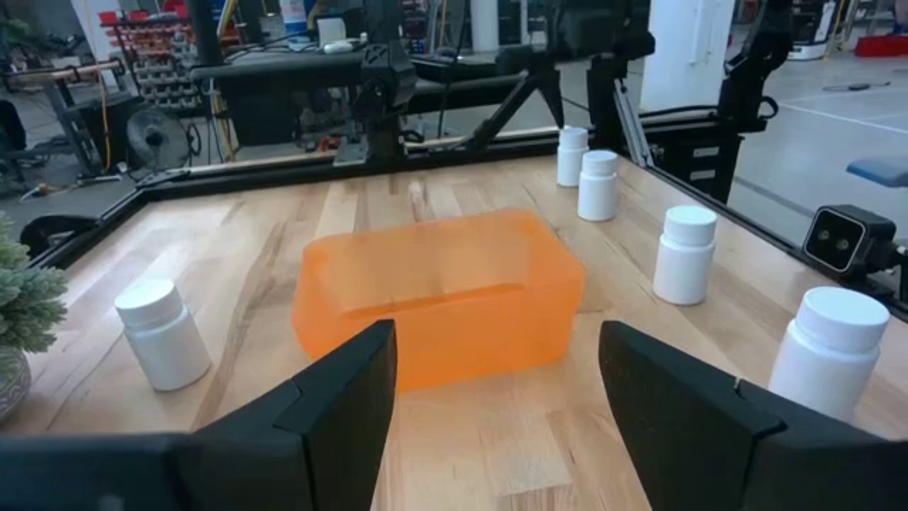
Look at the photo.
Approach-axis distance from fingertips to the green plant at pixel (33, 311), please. 7 inches
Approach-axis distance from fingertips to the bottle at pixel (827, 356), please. 5 inches
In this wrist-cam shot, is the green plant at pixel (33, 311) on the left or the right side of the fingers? left
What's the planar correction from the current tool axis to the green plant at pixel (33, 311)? left: 12 inches, down: 3 inches
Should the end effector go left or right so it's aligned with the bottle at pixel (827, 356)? right
